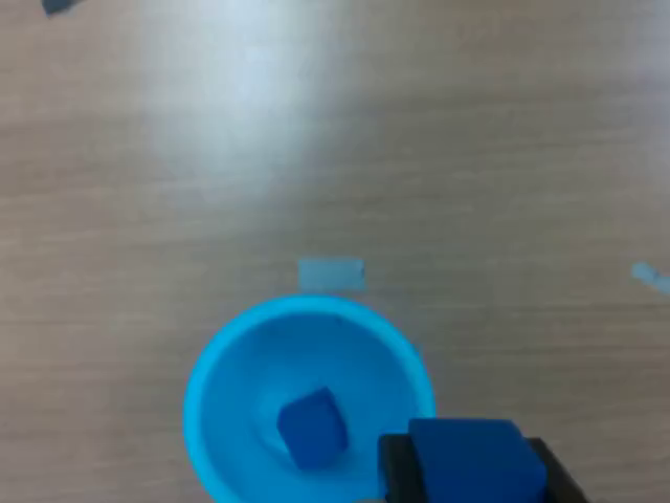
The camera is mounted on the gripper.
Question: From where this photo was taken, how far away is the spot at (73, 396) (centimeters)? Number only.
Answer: 33.1

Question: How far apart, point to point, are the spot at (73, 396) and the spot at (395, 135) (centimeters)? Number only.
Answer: 21.1

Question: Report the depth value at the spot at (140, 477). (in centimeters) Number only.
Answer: 33.2

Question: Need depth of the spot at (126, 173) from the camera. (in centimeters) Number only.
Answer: 32.5

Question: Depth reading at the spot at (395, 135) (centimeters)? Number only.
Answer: 32.1

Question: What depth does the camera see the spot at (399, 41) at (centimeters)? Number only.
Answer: 31.9

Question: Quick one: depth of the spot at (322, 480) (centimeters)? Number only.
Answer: 29.4

